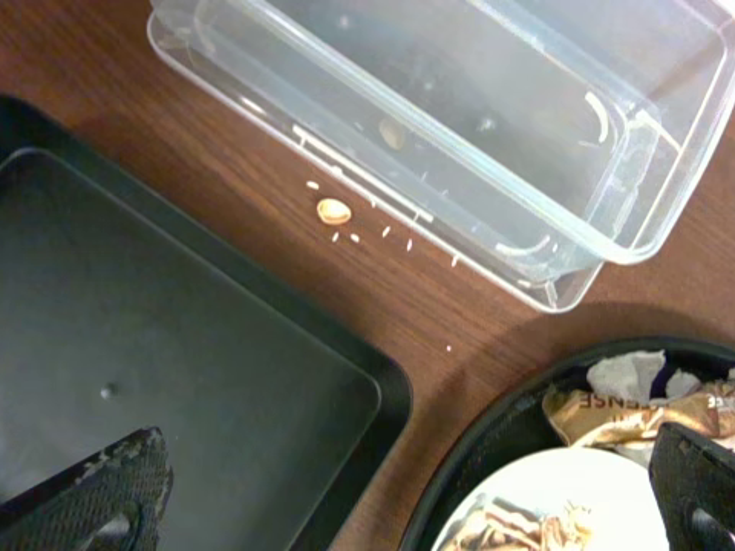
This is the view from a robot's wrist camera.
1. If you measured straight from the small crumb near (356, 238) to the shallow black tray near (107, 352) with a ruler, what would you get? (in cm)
15.0
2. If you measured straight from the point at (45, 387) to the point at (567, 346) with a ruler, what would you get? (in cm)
29.8
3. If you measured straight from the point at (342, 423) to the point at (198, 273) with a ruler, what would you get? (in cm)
11.8
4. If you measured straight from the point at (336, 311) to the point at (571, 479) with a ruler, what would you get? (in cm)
16.9
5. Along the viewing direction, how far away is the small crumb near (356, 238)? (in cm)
31.2
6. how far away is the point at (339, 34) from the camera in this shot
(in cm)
34.4
